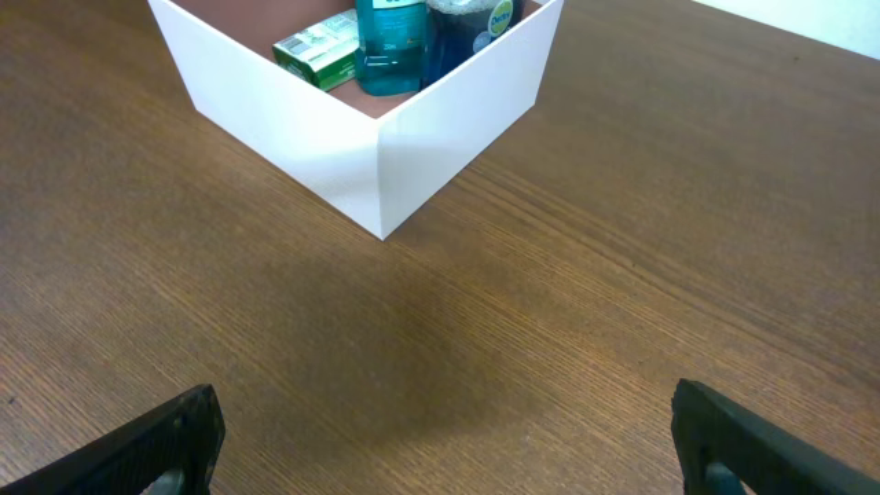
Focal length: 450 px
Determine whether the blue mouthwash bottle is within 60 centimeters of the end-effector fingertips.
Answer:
Yes.
